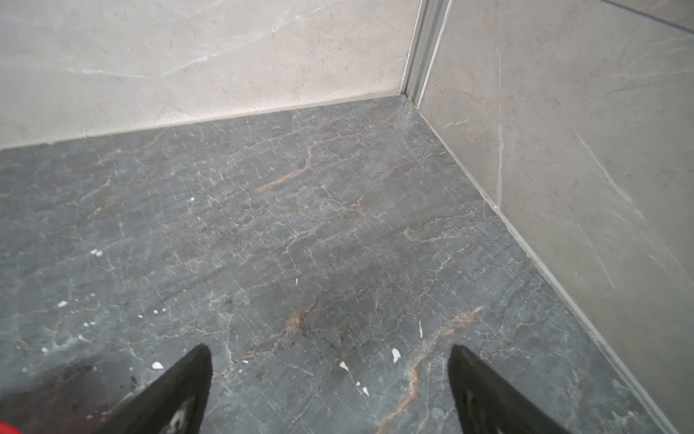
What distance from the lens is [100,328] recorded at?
0.744 feet

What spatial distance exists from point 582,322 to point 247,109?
537 mm

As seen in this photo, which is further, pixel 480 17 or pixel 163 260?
pixel 480 17

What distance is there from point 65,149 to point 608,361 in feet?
2.29

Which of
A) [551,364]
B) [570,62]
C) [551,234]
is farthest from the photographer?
[551,234]

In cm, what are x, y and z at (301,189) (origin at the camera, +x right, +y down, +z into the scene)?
(-4.1, -3.4, 32.7)

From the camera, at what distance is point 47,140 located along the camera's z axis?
37.8 cm

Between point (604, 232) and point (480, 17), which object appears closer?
point (604, 232)

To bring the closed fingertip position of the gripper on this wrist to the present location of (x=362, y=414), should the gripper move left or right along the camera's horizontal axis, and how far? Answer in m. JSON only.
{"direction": "right", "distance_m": 0.026}

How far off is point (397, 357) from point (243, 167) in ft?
0.96

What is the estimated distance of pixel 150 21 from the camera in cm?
32.8

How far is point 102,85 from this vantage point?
364 mm

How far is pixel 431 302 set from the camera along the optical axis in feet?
0.81

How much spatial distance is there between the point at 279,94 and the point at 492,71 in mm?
337

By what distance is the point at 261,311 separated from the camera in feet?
0.78

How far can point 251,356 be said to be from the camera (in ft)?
0.71

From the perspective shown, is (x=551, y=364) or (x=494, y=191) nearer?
(x=551, y=364)

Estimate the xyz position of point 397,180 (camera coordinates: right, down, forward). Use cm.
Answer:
(9.1, -4.7, 34.0)

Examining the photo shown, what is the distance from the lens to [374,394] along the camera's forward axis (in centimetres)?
20.3

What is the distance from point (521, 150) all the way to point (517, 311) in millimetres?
203

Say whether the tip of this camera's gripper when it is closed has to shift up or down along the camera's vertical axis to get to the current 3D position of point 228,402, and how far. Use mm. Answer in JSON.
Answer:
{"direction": "down", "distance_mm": 91}

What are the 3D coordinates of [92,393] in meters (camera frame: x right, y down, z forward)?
(-0.196, 0.136, 0.199)

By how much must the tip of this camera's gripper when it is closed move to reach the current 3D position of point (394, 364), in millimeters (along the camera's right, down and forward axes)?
(57, 72, 121)

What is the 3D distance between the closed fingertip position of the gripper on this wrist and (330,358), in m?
0.14

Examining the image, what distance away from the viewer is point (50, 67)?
333 millimetres

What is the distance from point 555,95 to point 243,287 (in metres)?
0.40

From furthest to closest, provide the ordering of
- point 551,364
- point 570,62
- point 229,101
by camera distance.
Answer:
point 229,101 > point 570,62 > point 551,364
